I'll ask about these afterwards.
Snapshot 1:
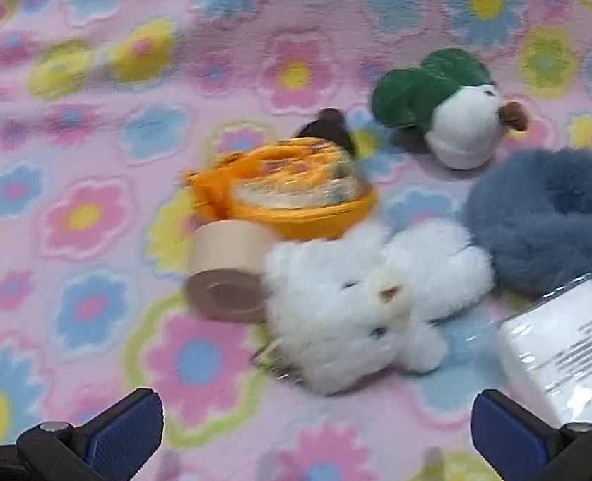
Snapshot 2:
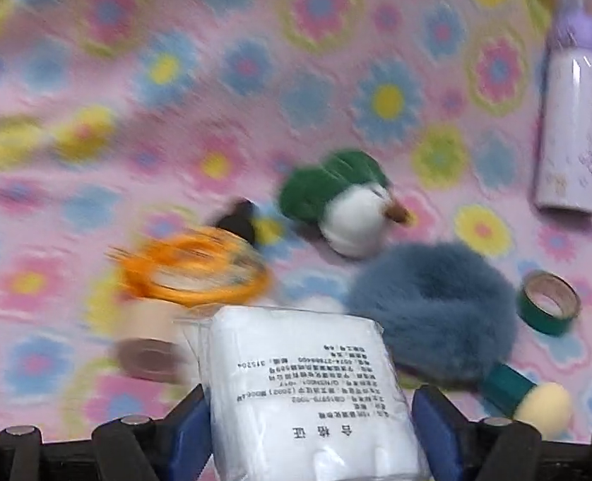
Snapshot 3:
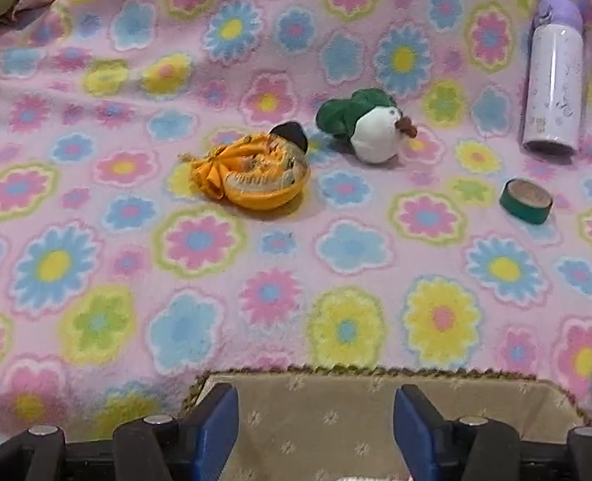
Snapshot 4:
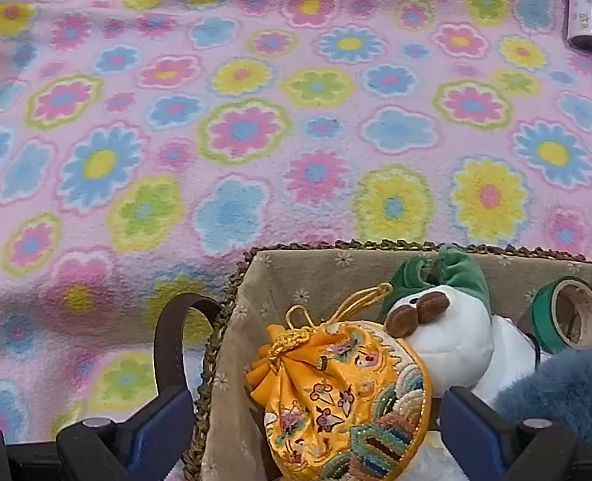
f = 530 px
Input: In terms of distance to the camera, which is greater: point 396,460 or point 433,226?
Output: point 433,226
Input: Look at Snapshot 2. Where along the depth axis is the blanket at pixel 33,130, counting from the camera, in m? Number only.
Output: 0.404
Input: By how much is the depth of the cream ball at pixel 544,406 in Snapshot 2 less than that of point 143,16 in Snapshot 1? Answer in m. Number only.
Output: 0.111
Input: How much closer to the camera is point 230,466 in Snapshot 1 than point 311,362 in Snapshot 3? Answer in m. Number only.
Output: 0.118
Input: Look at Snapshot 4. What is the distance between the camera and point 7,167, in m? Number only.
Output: 0.370
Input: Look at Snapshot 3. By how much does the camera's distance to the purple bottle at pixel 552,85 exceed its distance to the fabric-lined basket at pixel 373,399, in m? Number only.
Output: 0.211
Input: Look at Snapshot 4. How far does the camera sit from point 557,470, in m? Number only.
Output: 0.074
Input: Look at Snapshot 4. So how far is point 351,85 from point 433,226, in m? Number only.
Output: 0.172
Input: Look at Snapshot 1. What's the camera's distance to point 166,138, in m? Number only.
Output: 0.338
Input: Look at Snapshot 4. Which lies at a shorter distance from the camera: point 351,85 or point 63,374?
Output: point 63,374
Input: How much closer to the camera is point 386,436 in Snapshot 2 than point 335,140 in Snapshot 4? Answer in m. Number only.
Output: 0.245
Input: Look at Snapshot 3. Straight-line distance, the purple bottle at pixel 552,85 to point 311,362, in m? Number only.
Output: 0.415
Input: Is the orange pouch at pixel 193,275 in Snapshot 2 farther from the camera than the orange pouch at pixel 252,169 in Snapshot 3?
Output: no
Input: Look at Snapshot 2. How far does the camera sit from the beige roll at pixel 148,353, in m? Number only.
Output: 0.265
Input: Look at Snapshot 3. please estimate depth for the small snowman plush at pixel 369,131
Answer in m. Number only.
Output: 0.458
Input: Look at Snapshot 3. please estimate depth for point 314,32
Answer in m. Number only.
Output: 0.536
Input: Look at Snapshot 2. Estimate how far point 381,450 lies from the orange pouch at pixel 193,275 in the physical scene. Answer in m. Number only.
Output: 0.186
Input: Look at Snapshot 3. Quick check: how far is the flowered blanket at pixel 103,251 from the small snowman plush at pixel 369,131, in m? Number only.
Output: 0.248
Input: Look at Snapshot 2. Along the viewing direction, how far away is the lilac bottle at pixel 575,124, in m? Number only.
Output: 0.406
